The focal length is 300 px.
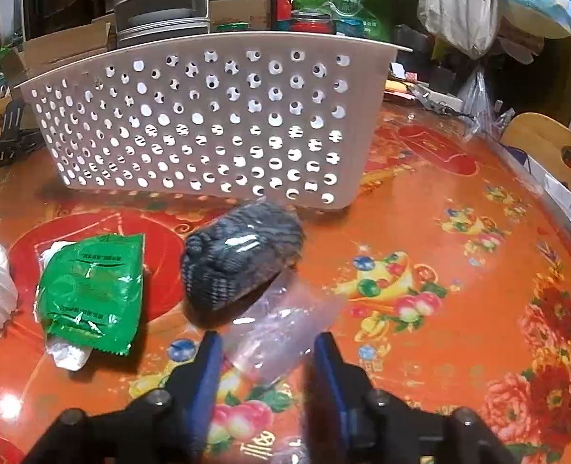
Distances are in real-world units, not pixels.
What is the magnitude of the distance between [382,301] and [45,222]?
10.87 inches

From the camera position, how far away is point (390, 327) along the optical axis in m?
0.144

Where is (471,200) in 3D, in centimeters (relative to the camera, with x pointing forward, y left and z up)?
(25.8, -18.8, 3.6)

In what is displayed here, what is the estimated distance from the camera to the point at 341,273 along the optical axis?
173 mm

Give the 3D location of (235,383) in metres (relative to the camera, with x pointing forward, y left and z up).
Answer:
(0.118, 0.022, -0.066)

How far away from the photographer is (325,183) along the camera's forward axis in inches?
7.46

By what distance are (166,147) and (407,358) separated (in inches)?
7.52

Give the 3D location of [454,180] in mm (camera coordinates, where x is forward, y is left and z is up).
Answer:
(288, -186, 61)

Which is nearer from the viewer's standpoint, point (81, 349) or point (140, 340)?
point (81, 349)

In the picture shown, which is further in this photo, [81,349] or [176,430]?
[81,349]

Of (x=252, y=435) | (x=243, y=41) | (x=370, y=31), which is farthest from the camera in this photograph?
(x=370, y=31)

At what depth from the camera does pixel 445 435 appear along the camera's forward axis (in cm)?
5.9

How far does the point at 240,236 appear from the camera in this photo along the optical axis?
0.425 ft

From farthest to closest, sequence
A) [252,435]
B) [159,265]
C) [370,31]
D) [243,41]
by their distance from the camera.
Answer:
[370,31], [159,265], [243,41], [252,435]

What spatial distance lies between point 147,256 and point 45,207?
15.9 cm

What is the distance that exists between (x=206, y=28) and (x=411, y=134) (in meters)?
0.555

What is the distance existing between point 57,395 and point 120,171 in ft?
0.543

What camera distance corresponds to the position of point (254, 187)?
0.200 m

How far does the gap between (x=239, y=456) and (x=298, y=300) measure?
8.1cm

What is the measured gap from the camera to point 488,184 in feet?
0.976

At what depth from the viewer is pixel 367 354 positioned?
0.132m

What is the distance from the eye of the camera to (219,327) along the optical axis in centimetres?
14.0

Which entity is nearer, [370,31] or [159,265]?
[159,265]
